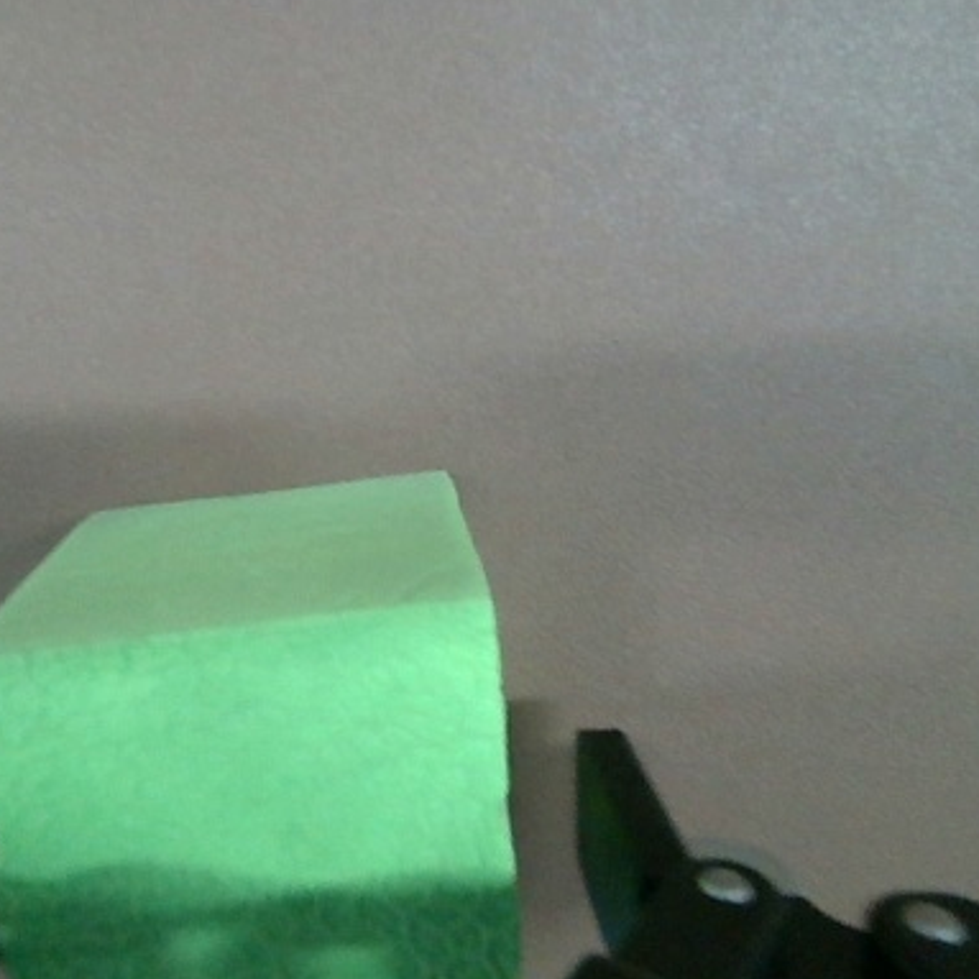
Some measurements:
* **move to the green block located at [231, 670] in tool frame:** left by 0.6 cm, then up by 3.4 cm, then back by 4.9 cm
